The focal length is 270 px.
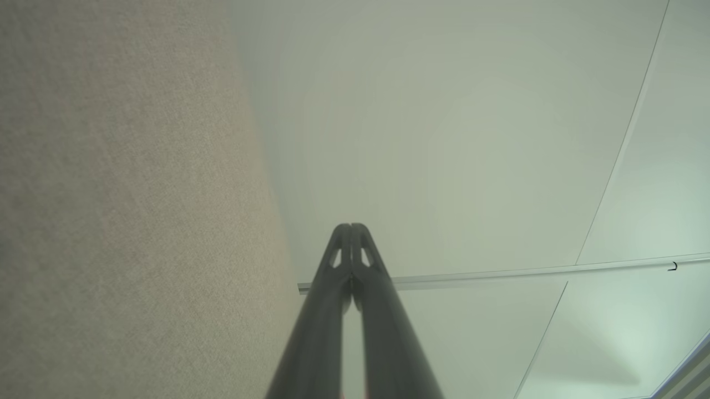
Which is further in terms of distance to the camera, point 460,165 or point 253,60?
point 460,165

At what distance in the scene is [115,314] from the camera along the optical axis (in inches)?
5.67

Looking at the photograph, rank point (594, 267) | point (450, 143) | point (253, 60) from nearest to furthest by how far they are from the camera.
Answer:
point (253, 60)
point (450, 143)
point (594, 267)

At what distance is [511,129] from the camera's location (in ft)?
2.330

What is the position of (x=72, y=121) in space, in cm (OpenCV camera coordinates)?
(-14.0, -4.5, 12.8)

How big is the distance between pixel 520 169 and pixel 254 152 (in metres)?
0.723

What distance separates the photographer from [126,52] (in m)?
0.163

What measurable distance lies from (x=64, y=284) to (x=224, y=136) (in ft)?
0.653

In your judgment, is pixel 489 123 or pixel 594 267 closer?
pixel 489 123

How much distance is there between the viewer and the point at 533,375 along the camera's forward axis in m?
1.268

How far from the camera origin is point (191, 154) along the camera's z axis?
220mm

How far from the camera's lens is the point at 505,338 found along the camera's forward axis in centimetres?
113.8

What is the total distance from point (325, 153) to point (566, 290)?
1021mm

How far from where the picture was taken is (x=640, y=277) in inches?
38.28

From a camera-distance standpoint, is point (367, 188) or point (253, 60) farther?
point (367, 188)

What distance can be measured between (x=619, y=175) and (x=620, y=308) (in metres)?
0.644

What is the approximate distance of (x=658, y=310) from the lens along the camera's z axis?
1004 millimetres

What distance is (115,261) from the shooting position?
0.480ft

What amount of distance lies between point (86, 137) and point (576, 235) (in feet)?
3.774

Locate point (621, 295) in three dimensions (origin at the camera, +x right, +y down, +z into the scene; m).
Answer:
(1.041, 0.326, 1.019)

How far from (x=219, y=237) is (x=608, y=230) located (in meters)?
1.139

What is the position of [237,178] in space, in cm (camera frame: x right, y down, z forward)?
(-13.2, -3.8, 30.5)

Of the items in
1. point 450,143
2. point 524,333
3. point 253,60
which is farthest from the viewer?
point 524,333
